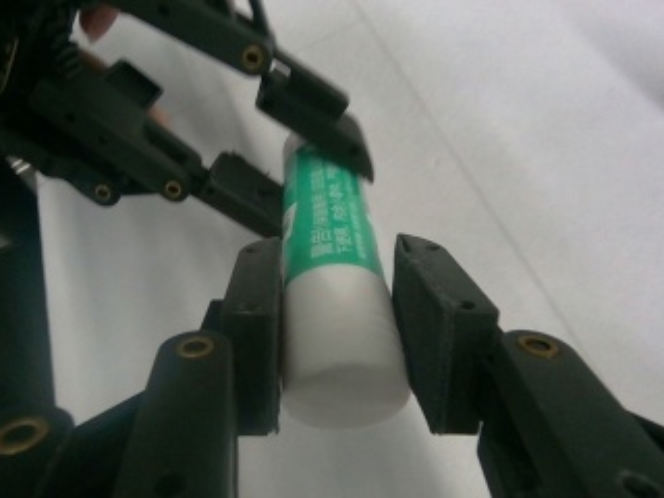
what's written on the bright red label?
the label isn't red, it's green with pale writing on it.
Can you tell how far the white cap @ x=341, y=364 is from the camera? [centimeters] Use a full sentence.
The distance between the lens and the white cap @ x=341, y=364 is 7.7 cm.
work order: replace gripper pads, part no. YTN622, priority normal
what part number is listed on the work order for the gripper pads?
the part number listed is YTN622.
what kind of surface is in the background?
it's a plain whitish surface with a thin straight line running across it.
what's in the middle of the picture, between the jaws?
a tube-shaped item, maybe a glue stick
Any idea how far the spot at pixel x=407, y=306 is from the spot at pixel x=133, y=142? [centimeters] Use a full sentence.
The actual distance between the spot at pixel x=407, y=306 and the spot at pixel x=133, y=142 is close to 9.0 cm.
How far is the white cap @ x=341, y=364 located from the spot at pixel x=223, y=44? [centimeters] Use a full sentence.
The estimated distance from the spot at pixel x=223, y=44 to the white cap @ x=341, y=364 is 8.2 cm.
